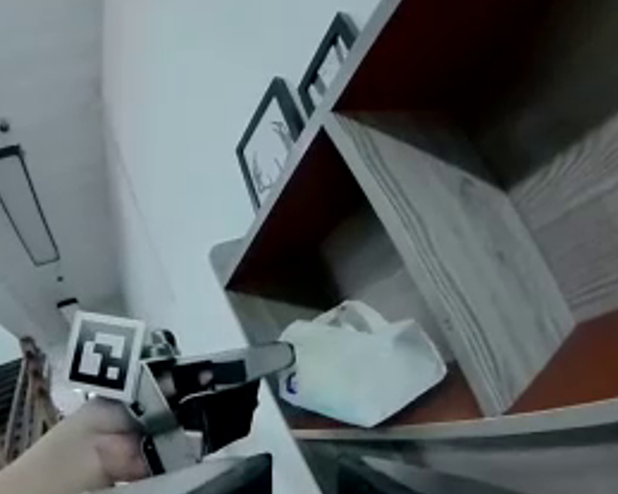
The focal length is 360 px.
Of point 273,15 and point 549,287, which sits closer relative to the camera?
point 549,287

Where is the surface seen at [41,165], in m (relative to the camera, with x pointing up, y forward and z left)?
(0.558, 2.005, 1.714)

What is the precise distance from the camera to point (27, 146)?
1.82 meters

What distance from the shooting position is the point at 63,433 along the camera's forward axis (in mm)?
252

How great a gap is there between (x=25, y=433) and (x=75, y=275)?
161.4 cm

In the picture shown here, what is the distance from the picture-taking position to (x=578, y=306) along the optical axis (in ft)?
0.77

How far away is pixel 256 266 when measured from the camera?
0.44 metres

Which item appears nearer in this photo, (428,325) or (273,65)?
(428,325)

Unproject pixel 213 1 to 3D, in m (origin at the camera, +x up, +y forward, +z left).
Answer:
(0.436, 0.568, 0.164)

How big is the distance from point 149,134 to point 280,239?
938mm

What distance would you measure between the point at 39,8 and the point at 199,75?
52.56 inches

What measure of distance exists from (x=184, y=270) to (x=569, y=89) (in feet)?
3.68

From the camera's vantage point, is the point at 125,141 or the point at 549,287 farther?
the point at 125,141

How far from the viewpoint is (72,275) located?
10.804 feet

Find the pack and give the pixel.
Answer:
(359, 361)

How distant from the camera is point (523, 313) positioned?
0.695ft

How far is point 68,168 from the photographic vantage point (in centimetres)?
214.7

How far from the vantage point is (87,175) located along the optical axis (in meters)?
2.30
